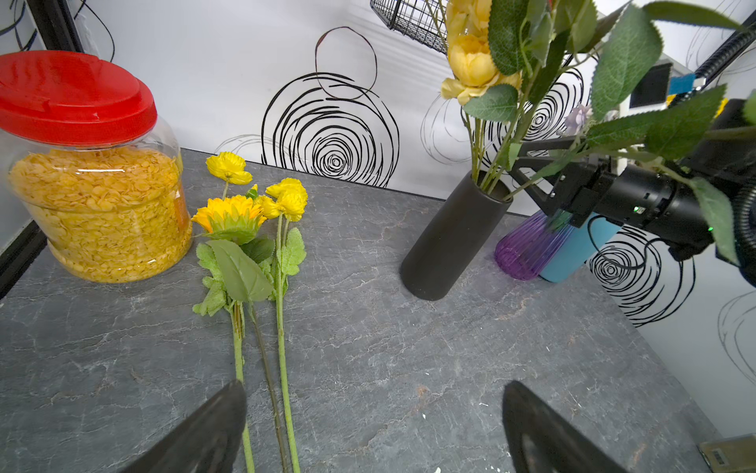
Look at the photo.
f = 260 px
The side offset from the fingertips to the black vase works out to 11 cm to the right.
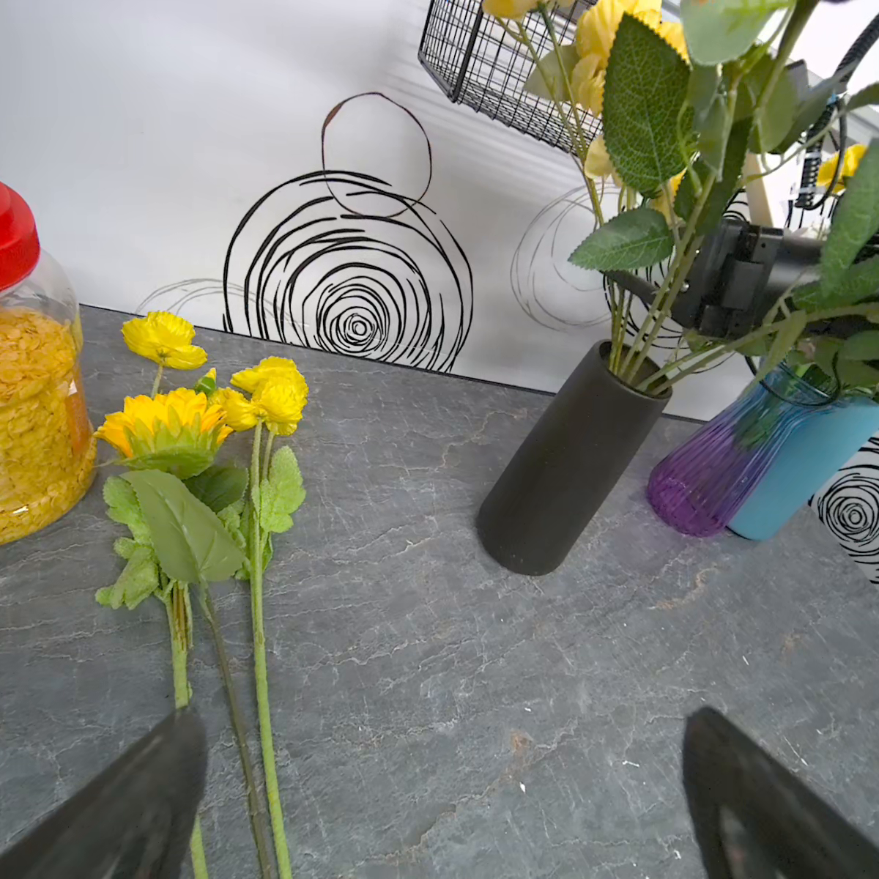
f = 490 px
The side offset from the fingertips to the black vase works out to 10 cm to the right.
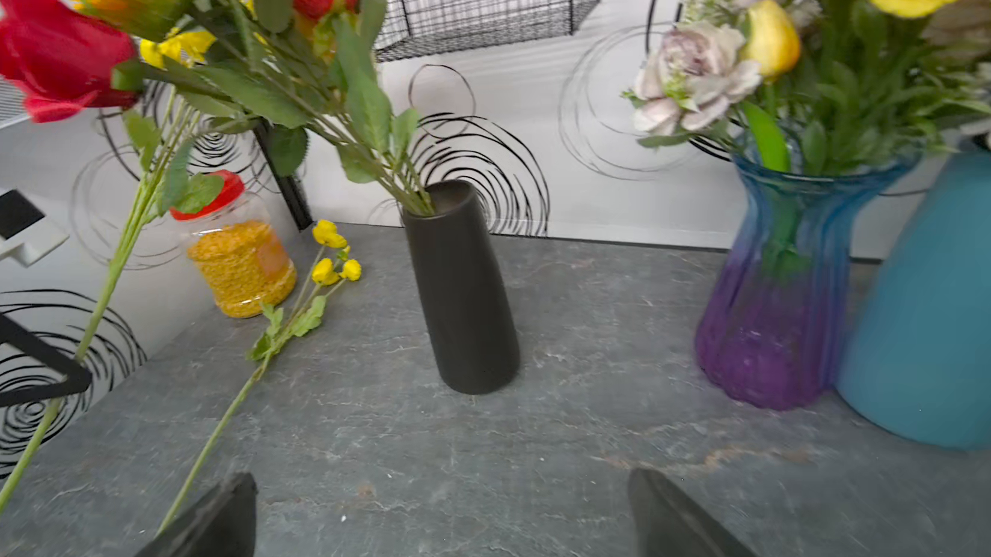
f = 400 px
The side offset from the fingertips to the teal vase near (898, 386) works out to 34 cm to the right.
